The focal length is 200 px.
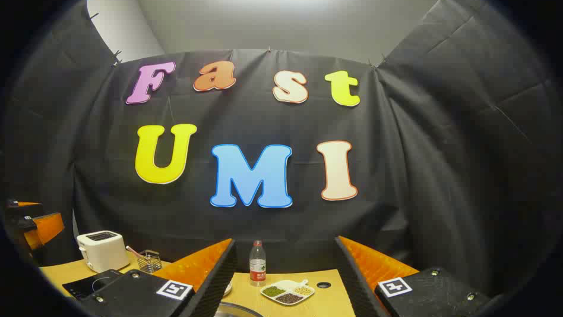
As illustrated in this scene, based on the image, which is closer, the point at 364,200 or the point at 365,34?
the point at 364,200

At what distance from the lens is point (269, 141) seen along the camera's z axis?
843mm

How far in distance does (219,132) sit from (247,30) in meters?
1.89

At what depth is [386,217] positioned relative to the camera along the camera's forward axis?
70.7cm

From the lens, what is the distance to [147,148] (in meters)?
0.76

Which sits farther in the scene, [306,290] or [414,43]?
[414,43]

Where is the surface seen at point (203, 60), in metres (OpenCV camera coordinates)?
(-0.463, -0.665, 0.937)

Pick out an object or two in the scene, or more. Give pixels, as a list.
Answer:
- cooktop (87, 285)
- water bottle (257, 263)
- wire basket (150, 261)
- white toaster (101, 251)

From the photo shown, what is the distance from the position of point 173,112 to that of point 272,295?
99.7 cm

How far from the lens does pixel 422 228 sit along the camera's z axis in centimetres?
54.1

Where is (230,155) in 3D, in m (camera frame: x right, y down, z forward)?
(-0.221, -0.015, 0.809)

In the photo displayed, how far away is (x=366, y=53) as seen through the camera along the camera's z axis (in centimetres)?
190.6

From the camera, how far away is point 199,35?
5.816 ft

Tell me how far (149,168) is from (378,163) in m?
1.08

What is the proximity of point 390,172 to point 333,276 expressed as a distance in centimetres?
56.8

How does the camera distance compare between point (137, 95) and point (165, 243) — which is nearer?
point (165, 243)

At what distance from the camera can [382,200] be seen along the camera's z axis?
2.504 feet

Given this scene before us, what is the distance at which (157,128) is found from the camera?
793 millimetres
